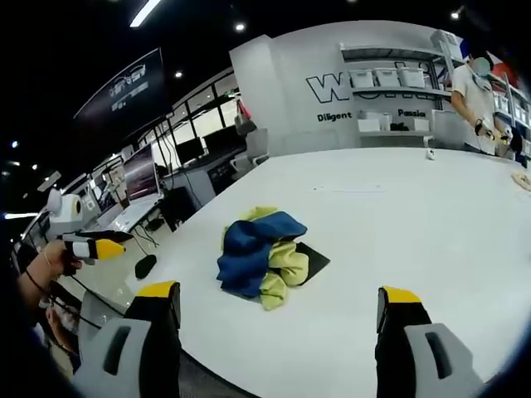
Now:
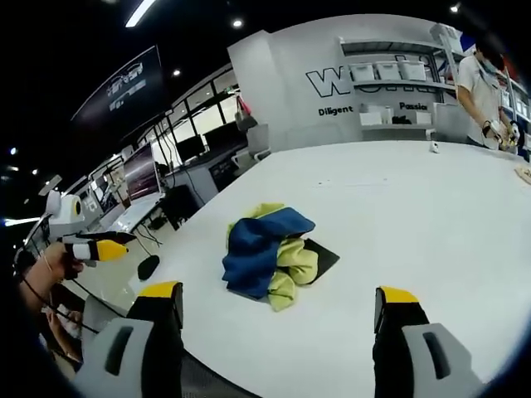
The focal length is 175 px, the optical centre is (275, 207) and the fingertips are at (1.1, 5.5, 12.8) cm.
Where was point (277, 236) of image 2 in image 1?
[270, 239]
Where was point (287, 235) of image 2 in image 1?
[280, 238]
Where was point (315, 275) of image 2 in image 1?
[306, 277]
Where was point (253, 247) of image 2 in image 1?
[247, 249]
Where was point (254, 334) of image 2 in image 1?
[246, 332]
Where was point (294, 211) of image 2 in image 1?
[288, 215]
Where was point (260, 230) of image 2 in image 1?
[253, 233]
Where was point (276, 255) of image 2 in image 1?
[268, 257]
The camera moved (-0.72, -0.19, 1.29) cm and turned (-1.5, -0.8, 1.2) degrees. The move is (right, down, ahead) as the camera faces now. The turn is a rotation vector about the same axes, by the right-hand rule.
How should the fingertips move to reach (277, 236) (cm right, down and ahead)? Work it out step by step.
Same point in image 1: (270, 239)
Lens distortion: small
Without the rotation = (270, 239) rotated by (1.5, 0.8, -1.2) degrees = (273, 234)
Disparity in x = 273 - 277 = -4 px, too small to triangulate
Depth ≈ 29.3 cm
Right of the camera = (x - centre x) · depth / focal length = (277 - 275) · 29.3 / 175 = 0.3 cm
Down from the camera = (y - centre y) · depth / focal length = (236 - 207) · 29.3 / 175 = 4.9 cm
From the fingertips = (right, down, depth) - fingertips = (0.3, 4.9, 29.3) - (1.1, 5.5, 12.8) = (-0.8, -0.6, 16.5) cm
Between the fingers? no
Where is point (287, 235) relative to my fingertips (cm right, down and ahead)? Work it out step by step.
Same point in image 1: (280, 238)
Lens distortion: small
Without the rotation = (280, 238) rotated by (1.5, 0.8, -1.2) degrees = (283, 233)
Disparity in x = 283 - 287 = -4 px, too small to triangulate
Depth ≈ 31.1 cm
Right of the camera ≈ 2.1 cm
Down from the camera ≈ 5.2 cm
From the fingertips = (right, down, depth) - fingertips = (2.1, 5.2, 31.1) - (1.1, 5.5, 12.8) = (1.0, -0.3, 18.3) cm
Between the fingers? no
